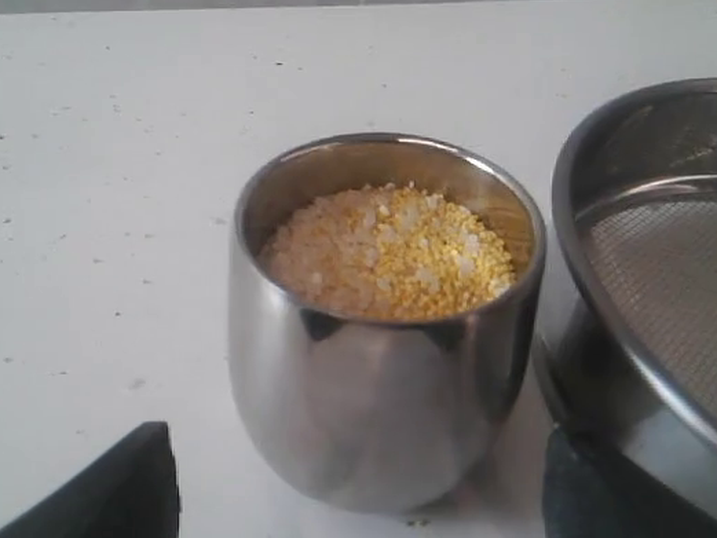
**my fingertips and the sieve at (686, 292), less than 8 cm apart? Yes or no?**
No

**my fingertips and the yellow-beige grains at (390, 251), less than 3 cm apart? Yes or no?**
No

**my fingertips and the small rounded steel cup at (376, 388), less than 6 cm apart? Yes or no?**
Yes

